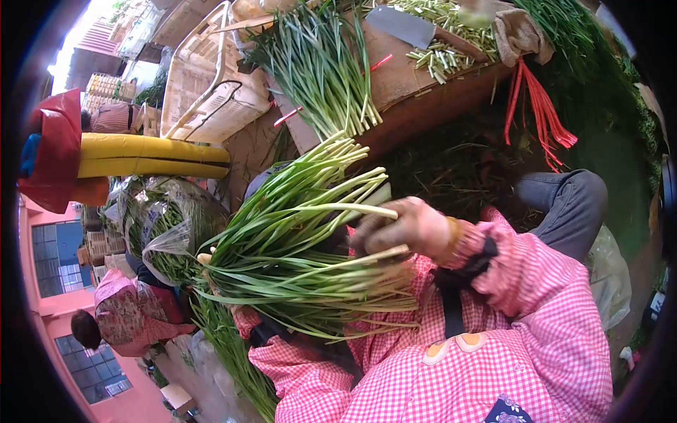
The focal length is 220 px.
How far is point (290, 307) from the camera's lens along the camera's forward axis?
296 mm

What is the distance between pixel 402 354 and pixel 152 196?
828mm

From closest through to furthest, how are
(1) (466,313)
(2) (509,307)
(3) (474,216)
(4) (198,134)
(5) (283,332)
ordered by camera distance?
(2) (509,307) → (1) (466,313) → (5) (283,332) → (3) (474,216) → (4) (198,134)

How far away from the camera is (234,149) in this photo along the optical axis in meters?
0.941

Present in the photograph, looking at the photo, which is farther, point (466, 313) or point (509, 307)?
point (466, 313)

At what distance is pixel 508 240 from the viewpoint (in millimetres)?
198

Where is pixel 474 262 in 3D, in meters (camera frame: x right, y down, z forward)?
(0.154, 0.060, 0.222)

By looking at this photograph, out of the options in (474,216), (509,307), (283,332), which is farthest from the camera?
(474,216)

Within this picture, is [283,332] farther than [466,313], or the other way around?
[283,332]

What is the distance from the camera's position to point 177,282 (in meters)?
0.503

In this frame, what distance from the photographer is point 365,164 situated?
2.227ft

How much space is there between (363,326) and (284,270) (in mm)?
165

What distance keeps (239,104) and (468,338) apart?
923 mm

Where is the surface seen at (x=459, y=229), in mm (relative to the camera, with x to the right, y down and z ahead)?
(131, 20, 225)

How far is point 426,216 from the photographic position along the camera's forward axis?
0.234 meters

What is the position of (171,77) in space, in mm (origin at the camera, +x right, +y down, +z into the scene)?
(-888, -688, 666)

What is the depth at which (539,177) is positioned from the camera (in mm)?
337

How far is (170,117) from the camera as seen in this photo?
688 mm

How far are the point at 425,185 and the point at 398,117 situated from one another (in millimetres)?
217

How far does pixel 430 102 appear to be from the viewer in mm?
434

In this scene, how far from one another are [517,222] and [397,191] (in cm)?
45.7

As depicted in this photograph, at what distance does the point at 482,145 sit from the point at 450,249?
0.500 meters

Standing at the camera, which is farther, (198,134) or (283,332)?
(198,134)
